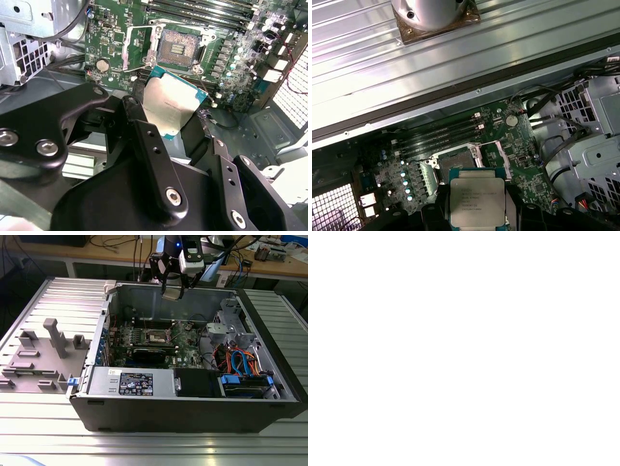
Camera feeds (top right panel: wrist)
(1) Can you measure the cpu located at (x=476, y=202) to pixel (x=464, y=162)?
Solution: 18.1 cm
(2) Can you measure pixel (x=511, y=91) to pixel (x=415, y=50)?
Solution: 20.5 cm
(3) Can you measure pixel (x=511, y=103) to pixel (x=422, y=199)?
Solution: 22.5 cm
